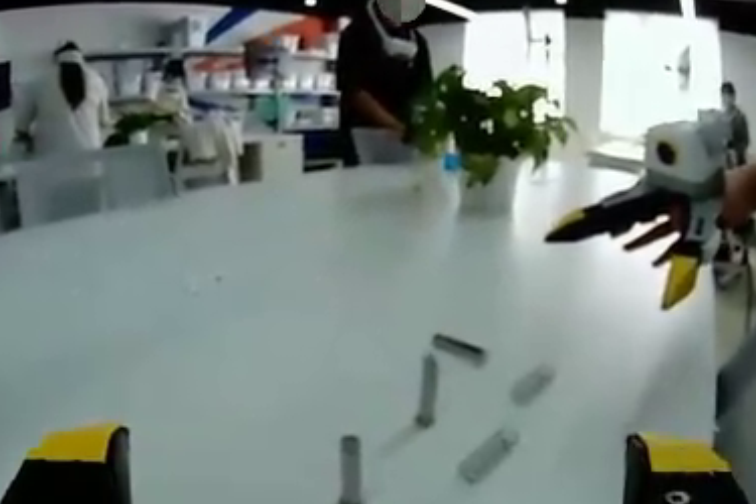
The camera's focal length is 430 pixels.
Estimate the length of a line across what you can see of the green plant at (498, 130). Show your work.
True span: about 32.3 cm
Opposite edges: (431, 84), (544, 162)
Apparent span = sqrt((544 - 431)^2 + (162 - 84)^2) = 137 px
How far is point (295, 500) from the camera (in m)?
0.226
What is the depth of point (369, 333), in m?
0.434
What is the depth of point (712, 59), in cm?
348.4
